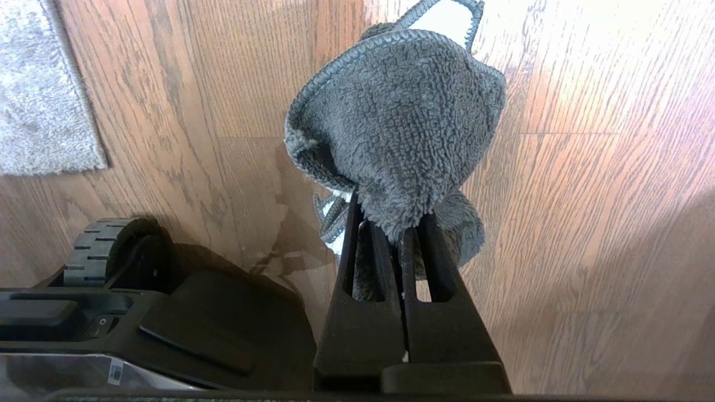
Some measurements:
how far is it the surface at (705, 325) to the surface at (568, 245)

30.8 centimetres

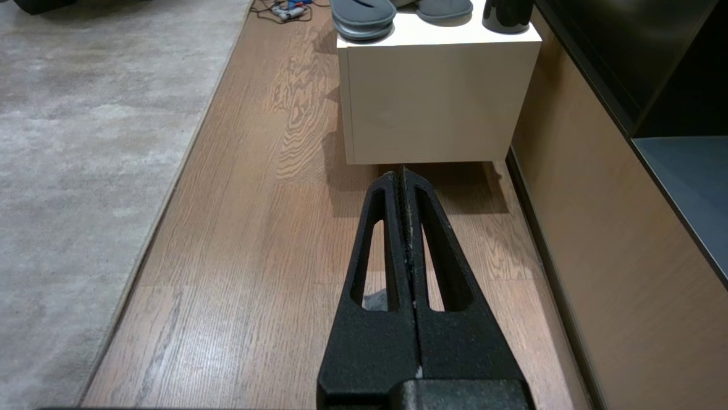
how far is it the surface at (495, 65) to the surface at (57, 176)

115.4 centimetres

